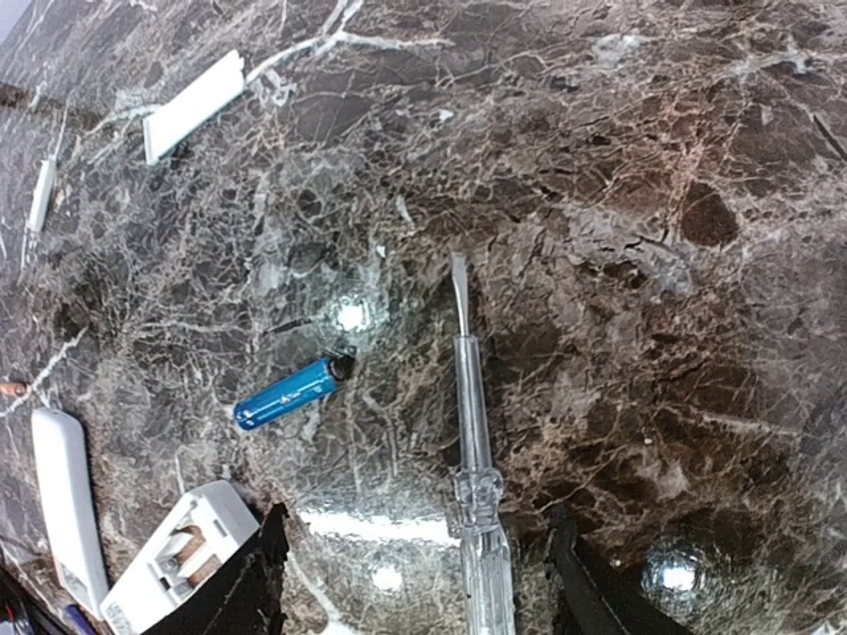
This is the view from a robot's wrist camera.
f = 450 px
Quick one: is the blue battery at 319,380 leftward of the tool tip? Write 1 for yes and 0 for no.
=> 1
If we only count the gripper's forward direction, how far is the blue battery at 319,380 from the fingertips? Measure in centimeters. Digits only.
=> 4.5
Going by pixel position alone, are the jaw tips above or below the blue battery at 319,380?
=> below
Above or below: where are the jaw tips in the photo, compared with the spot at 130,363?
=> below
